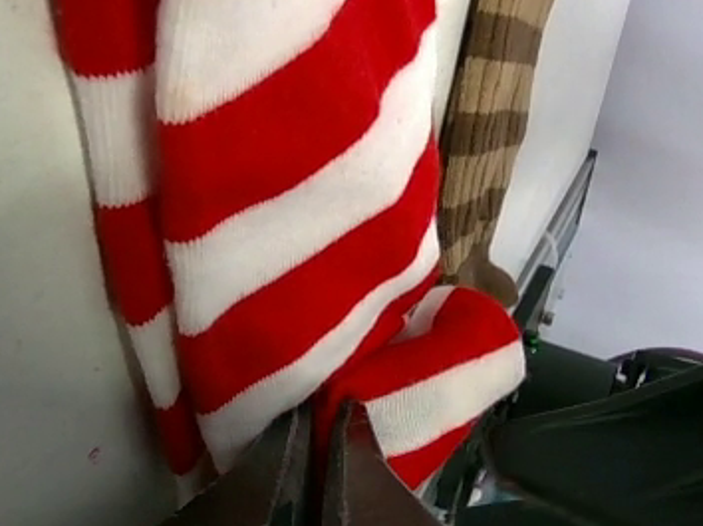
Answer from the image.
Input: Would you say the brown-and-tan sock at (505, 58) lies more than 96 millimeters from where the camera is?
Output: yes
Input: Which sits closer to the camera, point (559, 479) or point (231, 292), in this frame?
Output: point (231, 292)
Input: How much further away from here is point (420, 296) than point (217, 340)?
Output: 59 millimeters
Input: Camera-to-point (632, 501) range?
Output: 165 millimeters
